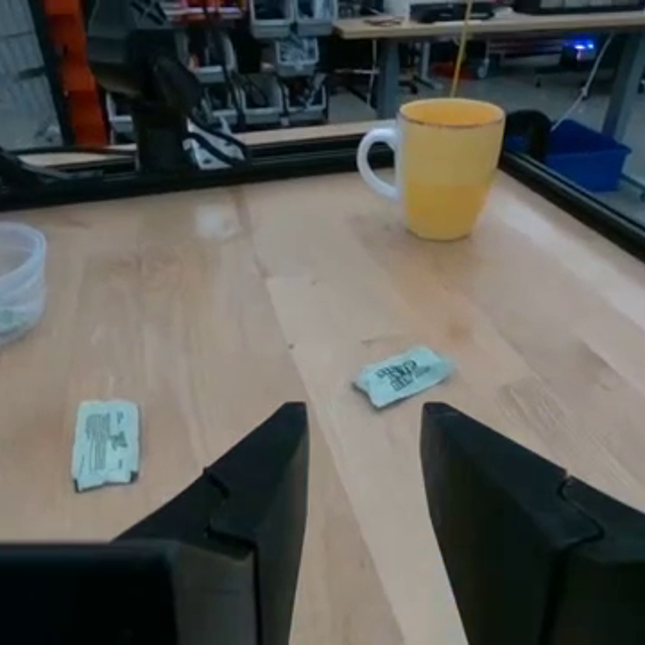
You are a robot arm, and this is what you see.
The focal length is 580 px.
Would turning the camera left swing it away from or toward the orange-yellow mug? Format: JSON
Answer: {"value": "away from"}
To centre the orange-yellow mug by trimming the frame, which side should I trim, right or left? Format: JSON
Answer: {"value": "left"}
